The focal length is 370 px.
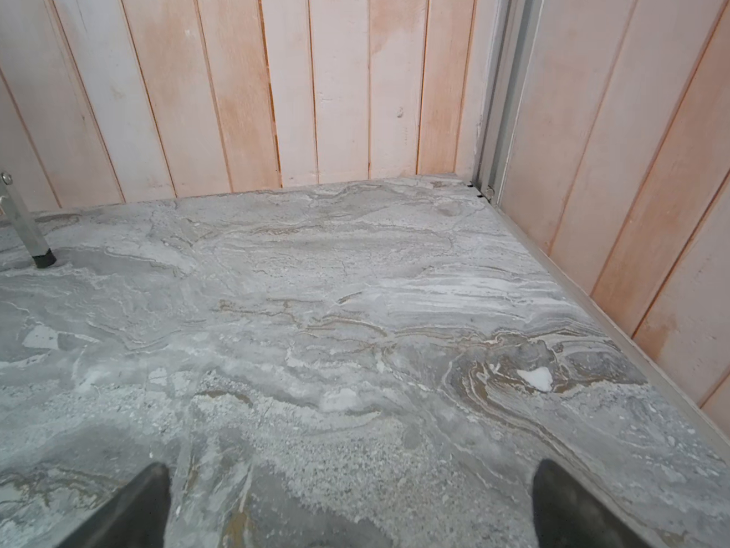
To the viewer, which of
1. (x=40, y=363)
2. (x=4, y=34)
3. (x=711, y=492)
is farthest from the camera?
(x=4, y=34)

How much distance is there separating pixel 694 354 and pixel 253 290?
0.342 m

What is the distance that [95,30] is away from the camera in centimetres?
37.4

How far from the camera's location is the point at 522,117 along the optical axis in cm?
44.7

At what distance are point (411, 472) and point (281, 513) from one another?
69 millimetres

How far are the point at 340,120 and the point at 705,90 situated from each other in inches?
13.32

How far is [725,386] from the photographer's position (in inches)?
10.47

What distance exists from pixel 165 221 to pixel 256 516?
12.84 inches

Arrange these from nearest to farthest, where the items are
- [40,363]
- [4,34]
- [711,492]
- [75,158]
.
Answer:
[711,492] < [40,363] < [4,34] < [75,158]

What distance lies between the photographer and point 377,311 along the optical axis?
297 millimetres

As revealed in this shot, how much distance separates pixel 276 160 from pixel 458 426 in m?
0.378

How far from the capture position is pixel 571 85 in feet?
1.226

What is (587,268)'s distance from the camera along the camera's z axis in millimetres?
375

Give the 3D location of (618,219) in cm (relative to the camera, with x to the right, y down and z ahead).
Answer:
(22.2, -4.5, 33.6)

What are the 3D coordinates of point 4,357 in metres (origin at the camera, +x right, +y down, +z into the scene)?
(-0.260, 0.056, 0.257)

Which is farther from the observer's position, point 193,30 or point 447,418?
point 193,30

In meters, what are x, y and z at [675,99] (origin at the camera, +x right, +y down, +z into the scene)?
(0.227, -0.120, 0.282)

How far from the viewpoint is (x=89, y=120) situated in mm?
413

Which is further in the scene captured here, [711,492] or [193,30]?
[193,30]

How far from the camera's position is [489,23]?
436mm

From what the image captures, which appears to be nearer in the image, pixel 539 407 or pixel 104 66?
pixel 539 407

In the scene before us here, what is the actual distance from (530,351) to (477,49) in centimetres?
35.2

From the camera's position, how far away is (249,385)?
242 millimetres
